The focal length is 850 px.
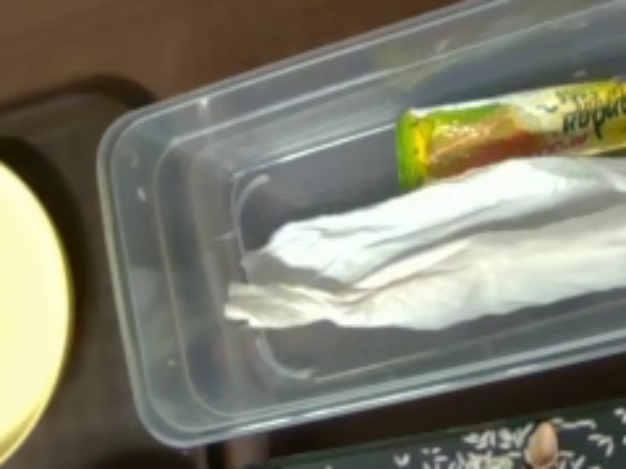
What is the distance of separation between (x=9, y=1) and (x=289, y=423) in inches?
11.42

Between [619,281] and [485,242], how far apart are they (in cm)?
5.7

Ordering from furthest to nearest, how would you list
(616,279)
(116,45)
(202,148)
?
(116,45) → (202,148) → (616,279)

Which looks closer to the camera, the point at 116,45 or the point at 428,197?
the point at 428,197

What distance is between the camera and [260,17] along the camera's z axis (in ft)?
1.44

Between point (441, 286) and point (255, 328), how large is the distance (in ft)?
0.31

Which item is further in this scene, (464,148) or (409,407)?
(409,407)

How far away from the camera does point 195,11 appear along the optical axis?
0.45 meters

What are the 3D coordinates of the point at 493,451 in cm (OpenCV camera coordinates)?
(8.0, 9.6, 38.7)

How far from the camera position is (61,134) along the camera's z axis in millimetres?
465

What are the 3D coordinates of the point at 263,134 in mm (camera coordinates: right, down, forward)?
(-23, -47, 399)

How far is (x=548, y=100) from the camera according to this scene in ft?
1.20

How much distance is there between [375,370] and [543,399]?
0.248 feet

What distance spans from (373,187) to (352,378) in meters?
0.09

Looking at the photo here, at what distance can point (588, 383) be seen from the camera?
379 mm

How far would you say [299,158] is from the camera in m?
0.42

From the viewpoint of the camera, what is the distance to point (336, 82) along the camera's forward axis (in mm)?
368

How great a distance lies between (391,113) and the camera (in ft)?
1.30

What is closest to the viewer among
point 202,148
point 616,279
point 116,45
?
point 616,279

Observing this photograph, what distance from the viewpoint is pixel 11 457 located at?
45.7cm

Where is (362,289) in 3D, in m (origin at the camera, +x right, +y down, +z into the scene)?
(0.022, 0.024, 0.385)

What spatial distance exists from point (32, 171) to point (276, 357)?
17.4cm

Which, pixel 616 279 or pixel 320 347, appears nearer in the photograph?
pixel 616 279
